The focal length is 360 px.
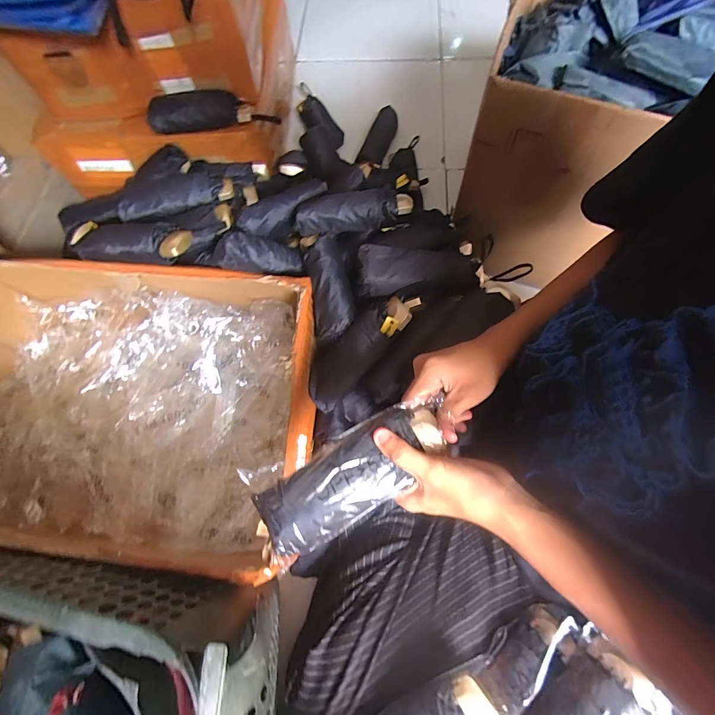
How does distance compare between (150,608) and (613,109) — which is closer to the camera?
(150,608)

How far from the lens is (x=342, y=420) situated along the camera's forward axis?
52.5 centimetres

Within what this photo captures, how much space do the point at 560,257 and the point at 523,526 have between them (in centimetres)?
44.1

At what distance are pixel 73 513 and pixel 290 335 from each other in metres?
0.433

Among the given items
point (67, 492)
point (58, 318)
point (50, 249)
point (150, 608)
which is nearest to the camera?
point (150, 608)

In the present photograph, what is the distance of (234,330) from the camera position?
607mm

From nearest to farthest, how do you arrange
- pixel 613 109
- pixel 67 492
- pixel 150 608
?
pixel 150 608 → pixel 613 109 → pixel 67 492

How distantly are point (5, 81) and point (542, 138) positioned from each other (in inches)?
35.64

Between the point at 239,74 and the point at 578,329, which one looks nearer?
the point at 578,329

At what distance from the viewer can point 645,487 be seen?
0.750 feet

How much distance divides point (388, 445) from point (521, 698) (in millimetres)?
304

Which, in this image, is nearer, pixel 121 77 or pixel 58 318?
pixel 121 77

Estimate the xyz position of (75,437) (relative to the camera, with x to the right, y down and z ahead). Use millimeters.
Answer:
(-448, 127, 578)

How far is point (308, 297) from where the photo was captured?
50.1 centimetres

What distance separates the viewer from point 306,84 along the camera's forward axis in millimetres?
911

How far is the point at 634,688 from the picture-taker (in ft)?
1.074

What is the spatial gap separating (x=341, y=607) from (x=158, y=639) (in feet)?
0.814

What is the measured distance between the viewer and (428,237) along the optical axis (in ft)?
1.783

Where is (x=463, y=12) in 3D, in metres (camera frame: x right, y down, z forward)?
(0.319, -1.036, 1.090)

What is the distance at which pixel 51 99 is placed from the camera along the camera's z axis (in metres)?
0.603

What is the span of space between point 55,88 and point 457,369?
0.766 metres

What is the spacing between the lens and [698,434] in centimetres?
19.1

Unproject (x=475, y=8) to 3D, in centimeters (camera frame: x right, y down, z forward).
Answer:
(36.2, -106.7, 111.1)
